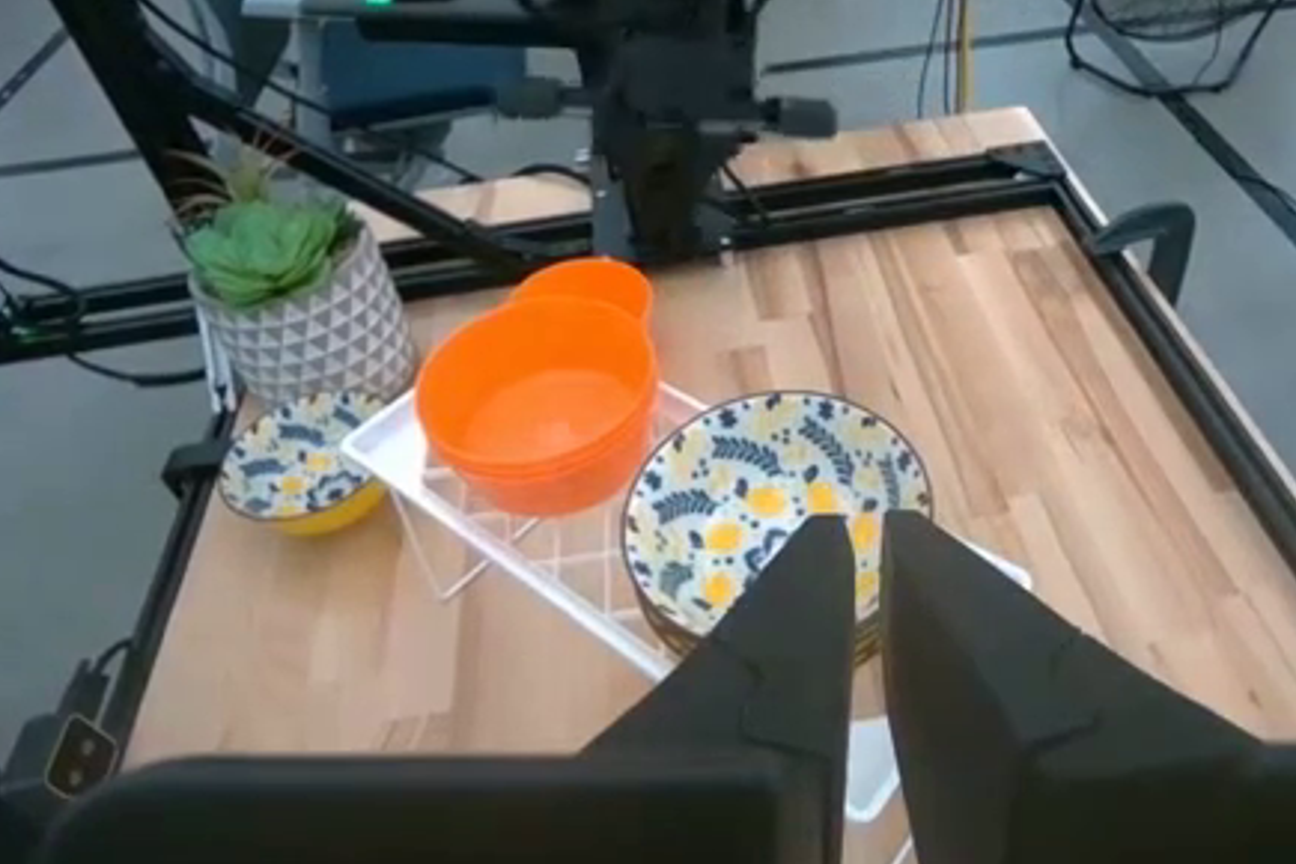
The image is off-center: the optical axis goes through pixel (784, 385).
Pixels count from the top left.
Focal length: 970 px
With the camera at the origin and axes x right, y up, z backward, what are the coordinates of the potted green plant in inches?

(-13.3, 2.9, -26.6)

